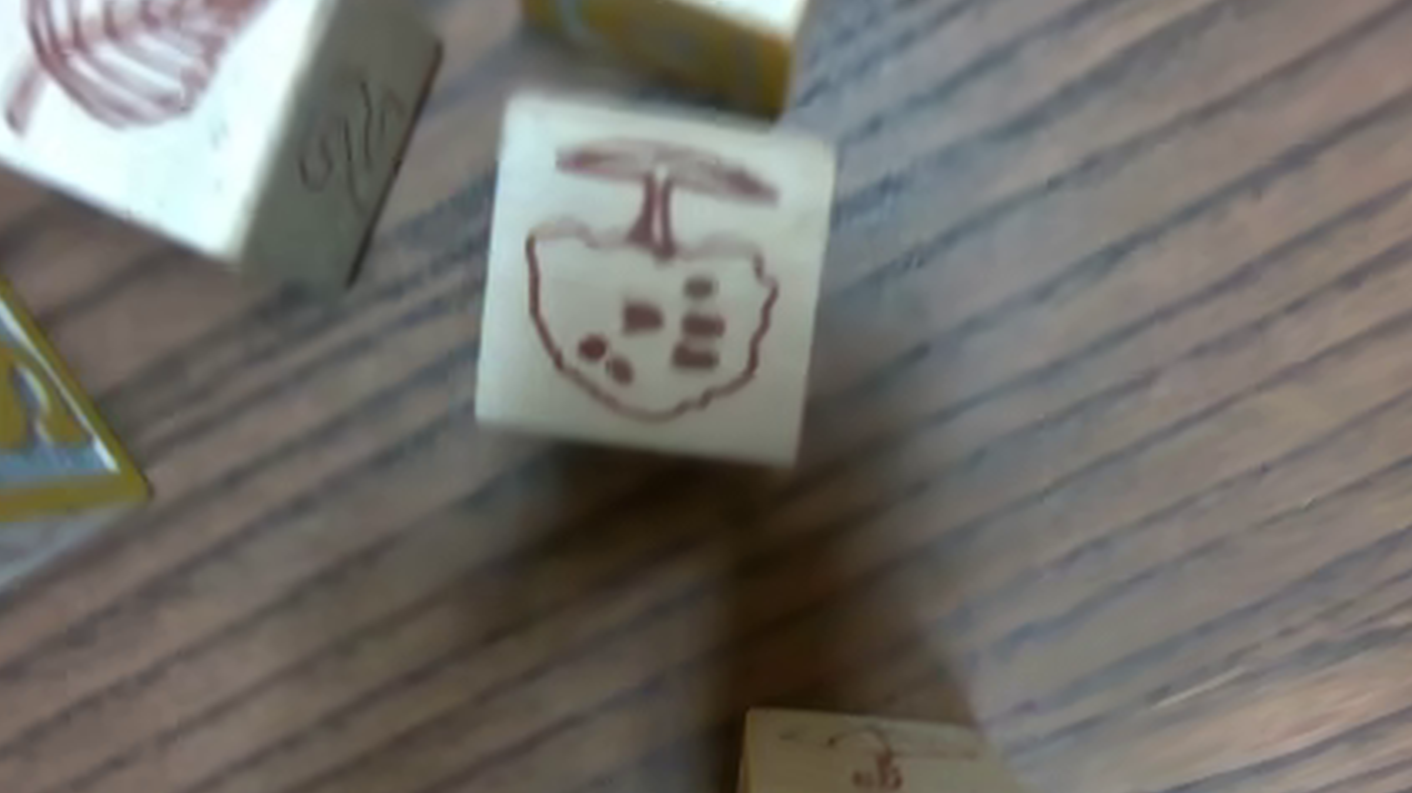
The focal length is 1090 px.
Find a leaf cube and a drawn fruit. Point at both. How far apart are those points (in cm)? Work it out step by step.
Leaf cube: at (122, 68), depth ≈ 9.3 cm
Drawn fruit: at (657, 279), depth ≈ 9.9 cm
Offset in the image plane ≈ 4.8 cm
Depth offset = 9.9 − 9.3 = 0.6 cm
Distance = √(offset in the image plane² + depth offset²) = √(4.8² + 0.6²) = 4.8 cm
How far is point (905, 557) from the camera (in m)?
0.136
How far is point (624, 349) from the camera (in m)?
0.100
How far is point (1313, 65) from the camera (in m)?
0.130
